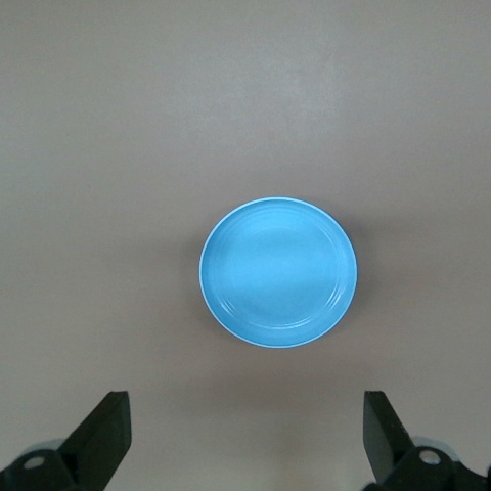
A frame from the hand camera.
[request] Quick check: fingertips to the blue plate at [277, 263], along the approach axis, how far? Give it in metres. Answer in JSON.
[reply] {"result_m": 0.352}
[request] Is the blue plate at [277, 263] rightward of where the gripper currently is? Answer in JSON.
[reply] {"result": true}
